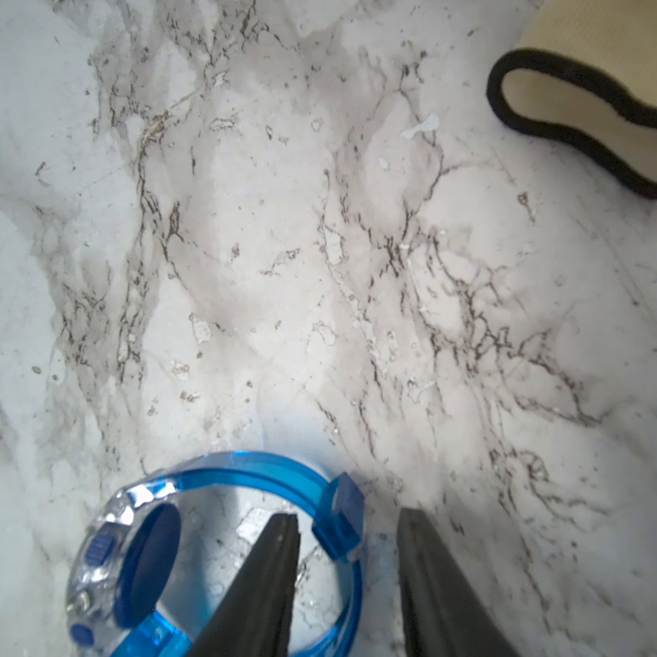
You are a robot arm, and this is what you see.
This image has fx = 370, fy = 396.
Prompt: Which way must you shift to be aligned with the blue watch: left or right?
Response: left

